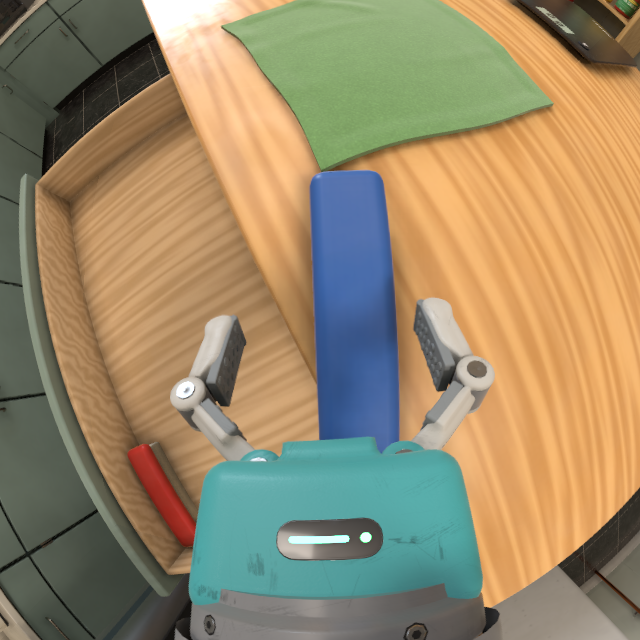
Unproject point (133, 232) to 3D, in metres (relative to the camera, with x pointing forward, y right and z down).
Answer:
(0.356, -0.262, -0.123)

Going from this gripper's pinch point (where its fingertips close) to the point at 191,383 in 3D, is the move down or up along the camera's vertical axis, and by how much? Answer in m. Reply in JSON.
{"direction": "down", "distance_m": 0.020}

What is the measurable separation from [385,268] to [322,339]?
44mm

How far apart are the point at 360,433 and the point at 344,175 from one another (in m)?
0.127

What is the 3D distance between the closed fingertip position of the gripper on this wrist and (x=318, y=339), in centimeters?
2.2

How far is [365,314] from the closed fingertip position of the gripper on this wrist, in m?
0.024

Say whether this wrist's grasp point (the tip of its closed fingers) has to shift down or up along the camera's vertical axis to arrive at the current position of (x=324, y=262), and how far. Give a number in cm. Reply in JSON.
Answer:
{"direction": "up", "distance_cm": 2.7}

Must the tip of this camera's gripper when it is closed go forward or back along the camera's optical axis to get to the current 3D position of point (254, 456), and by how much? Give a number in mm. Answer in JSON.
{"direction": "back", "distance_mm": 49}

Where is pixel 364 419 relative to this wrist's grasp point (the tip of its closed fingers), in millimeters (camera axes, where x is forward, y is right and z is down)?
(12, 17, 46)

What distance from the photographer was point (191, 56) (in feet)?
0.663

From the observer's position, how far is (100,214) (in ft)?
1.197

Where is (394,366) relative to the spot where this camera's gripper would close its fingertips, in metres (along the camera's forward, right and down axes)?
(0.015, 0.031, 0.021)

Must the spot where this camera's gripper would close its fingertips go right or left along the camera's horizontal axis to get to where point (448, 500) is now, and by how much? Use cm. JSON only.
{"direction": "right", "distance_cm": 2.1}

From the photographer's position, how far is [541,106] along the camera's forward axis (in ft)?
0.555

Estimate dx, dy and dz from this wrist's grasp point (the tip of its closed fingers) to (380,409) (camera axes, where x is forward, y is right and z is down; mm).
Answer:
(12, 25, 41)

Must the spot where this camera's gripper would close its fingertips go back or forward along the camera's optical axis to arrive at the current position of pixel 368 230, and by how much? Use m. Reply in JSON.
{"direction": "forward", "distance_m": 0.018}

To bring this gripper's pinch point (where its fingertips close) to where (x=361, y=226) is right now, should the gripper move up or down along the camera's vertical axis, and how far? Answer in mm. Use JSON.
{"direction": "up", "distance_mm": 45}

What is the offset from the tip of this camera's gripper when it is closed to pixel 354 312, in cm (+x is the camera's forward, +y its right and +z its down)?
(1.6, 1.3, -0.3)

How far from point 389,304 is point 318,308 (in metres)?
0.033

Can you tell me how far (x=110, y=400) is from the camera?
1.064ft
